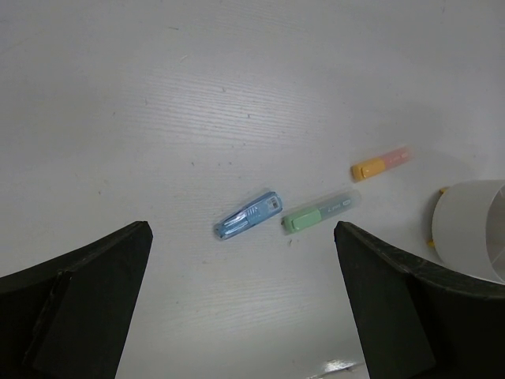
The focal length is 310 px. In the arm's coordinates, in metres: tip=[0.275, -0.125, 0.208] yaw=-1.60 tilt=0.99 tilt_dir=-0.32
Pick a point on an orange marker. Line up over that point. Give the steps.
Orange marker: at (367, 169)
Where the gripper would land: (176, 216)
Offset right in the image ≈ 0.251 m
Offset up in the image ≈ 0.059 m
Image right, in the arm's axes = (cos(yaw), sin(yaw)) = (cos(-1.60), sin(-1.60)) = (-0.029, -1.000)
Image up, in the arm's axes = (-sin(yaw), cos(yaw)) = (1.000, -0.029)
Move = offset right × image right + offset up × image up = 0.251 × (-0.029, -1.000) + 0.059 × (1.000, -0.029) = (0.052, -0.253) m
Target = tip + move = (0.275, -0.125) + (0.052, -0.253) = (0.327, -0.378) m
Distance to move = √(0.052² + (-0.253)²) = 0.258 m
Lined up already (within 0.02 m)? 0.258 ≥ 0.02, so no
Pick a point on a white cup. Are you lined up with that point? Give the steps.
White cup: at (469, 216)
Where the gripper would land: (176, 216)
Offset right in the image ≈ 0.385 m
Offset up in the image ≈ -0.007 m
Image right, in the arm's axes = (cos(yaw), sin(yaw)) = (cos(-1.60), sin(-1.60)) = (-0.029, -1.000)
Image up, in the arm's axes = (-sin(yaw), cos(yaw)) = (1.000, -0.029)
Move = offset right × image right + offset up × image up = 0.385 × (-0.029, -1.000) + (-0.007) × (1.000, -0.029) = (-0.018, -0.385) m
Target = tip + move = (0.275, -0.125) + (-0.018, -0.385) = (0.257, -0.510) m
Distance to move = √((-0.018)² + (-0.385)²) = 0.385 m
Lined up (within 0.02 m)? 0.385 ≥ 0.02, so no
